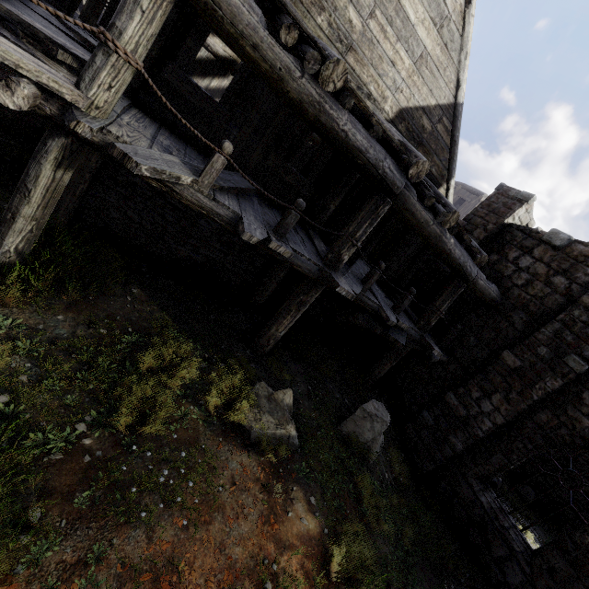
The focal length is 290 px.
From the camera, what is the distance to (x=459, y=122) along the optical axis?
7.82 meters

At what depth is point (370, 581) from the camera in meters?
4.19

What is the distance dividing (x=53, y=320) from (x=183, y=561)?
3.72 m

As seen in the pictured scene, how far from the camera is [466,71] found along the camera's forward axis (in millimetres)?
7102

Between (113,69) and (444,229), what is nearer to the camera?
(113,69)

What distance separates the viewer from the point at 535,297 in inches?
342

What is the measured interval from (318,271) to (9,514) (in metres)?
5.06

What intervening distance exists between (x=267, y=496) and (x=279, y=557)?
718 mm

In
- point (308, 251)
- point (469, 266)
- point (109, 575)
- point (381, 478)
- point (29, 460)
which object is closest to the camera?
point (109, 575)

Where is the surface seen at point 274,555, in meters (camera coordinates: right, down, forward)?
(-0.25, 3.27, 3.69)

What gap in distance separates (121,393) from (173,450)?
1.13 meters

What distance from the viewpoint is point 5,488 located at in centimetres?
263

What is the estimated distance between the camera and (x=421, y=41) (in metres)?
6.55

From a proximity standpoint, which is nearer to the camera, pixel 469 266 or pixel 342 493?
pixel 342 493

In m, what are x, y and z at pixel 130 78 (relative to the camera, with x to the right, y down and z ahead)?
(-2.09, -2.75, 3.75)

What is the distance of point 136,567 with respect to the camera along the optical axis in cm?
285

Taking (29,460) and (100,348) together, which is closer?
(29,460)

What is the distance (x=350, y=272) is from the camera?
22.7ft

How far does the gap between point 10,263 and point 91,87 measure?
9.08ft

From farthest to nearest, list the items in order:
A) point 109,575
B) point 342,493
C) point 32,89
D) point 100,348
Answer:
point 342,493 → point 100,348 → point 32,89 → point 109,575

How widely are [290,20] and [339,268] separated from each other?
3.99 m

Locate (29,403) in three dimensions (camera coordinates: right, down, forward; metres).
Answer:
(-3.11, 1.28, 3.46)

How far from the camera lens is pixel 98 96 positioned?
3.60m
